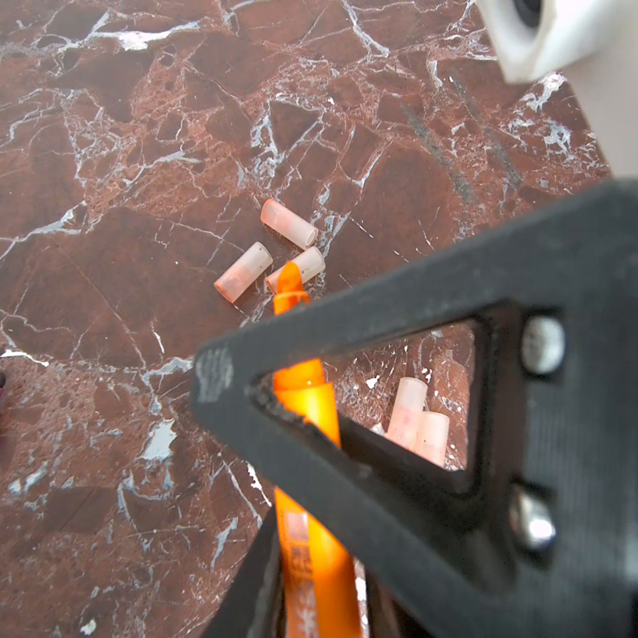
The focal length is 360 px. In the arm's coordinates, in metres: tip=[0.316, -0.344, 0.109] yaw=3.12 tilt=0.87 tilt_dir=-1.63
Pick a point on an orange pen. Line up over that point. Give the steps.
Orange pen: pixel (305, 399)
Where the gripper would land: (325, 524)
Offset right in the picture ≈ -0.007 m
Offset up in the picture ≈ 0.024 m
Picture right, in the arm's axes = (cos(yaw), sin(yaw)) = (cos(3.12), sin(3.12)) = (-1.000, 0.022)
Picture up, in the arm's axes = (-sin(yaw), cos(yaw)) = (-0.022, -1.000)
Move = offset right × picture right + offset up × picture up = -0.007 × (-1.000, 0.022) + 0.024 × (-0.022, -1.000) = (0.006, -0.024) m
Target = tip + move = (0.316, -0.344) + (0.006, -0.024) = (0.322, -0.368) m
Length of the move = √(0.006² + (-0.024)²) = 0.025 m
Lined up before moving (within 0.02 m)? 0.025 ≥ 0.02, so no
